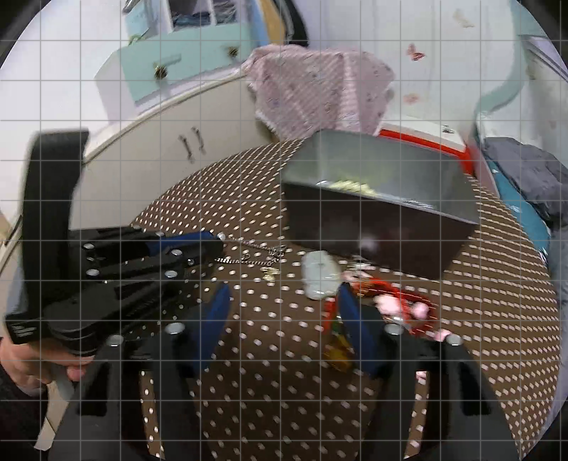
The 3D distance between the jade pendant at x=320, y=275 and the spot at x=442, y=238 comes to 94 mm.
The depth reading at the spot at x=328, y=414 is 98 mm.
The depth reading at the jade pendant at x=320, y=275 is 162 mm.
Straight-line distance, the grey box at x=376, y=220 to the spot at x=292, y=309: 86 mm.
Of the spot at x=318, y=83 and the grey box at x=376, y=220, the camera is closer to the grey box at x=376, y=220.
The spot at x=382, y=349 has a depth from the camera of 66 mm.
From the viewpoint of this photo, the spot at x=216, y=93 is 737 mm away.
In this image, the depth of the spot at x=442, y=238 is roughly 118 mm.
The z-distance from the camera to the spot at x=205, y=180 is 284 mm.
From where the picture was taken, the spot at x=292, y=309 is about 153 mm away.
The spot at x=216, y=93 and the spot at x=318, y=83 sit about 430 mm from each other.
